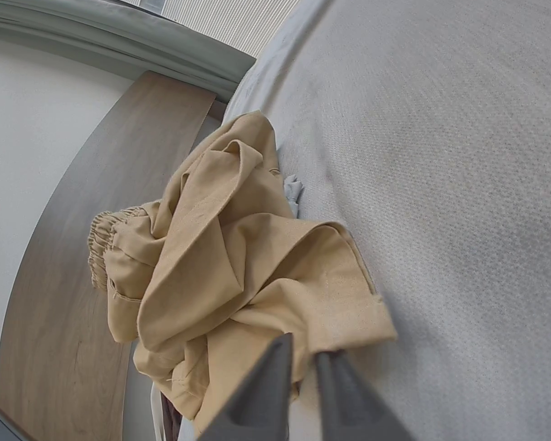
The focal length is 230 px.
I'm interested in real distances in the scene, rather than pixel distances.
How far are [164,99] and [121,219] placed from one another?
3.333 ft

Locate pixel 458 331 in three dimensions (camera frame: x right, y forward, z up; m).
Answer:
(0.057, 0.058, -0.036)

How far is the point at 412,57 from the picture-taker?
10.6 centimetres

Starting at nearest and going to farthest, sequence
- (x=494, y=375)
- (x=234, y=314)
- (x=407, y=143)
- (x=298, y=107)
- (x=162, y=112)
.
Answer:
(x=494, y=375) < (x=407, y=143) < (x=234, y=314) < (x=298, y=107) < (x=162, y=112)

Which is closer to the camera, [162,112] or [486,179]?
[486,179]

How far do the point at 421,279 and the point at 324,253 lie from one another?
5.3 centimetres

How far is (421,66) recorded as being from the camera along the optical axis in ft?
0.322

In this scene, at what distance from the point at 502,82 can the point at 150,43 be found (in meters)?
1.227

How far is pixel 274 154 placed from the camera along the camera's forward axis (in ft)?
0.813

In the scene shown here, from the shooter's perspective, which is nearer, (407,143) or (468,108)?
(468,108)

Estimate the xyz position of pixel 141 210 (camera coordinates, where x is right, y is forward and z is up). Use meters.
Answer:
(-0.111, 0.182, 0.007)

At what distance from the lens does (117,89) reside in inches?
37.33

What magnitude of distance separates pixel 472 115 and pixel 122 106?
1.139 meters

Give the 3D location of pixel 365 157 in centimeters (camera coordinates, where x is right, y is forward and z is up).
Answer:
(5.0, 12.2, 3.5)

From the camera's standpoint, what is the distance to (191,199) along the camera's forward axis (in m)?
0.135

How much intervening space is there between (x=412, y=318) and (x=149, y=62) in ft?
4.319

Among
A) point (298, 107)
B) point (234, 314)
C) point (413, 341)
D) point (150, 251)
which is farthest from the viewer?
point (298, 107)

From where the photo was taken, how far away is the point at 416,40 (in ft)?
0.346

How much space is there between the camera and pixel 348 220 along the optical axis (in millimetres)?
121

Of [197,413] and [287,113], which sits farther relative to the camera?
[287,113]

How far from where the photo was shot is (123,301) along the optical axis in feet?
0.494

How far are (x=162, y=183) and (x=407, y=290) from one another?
0.850 meters

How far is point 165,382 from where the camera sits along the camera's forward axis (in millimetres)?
168
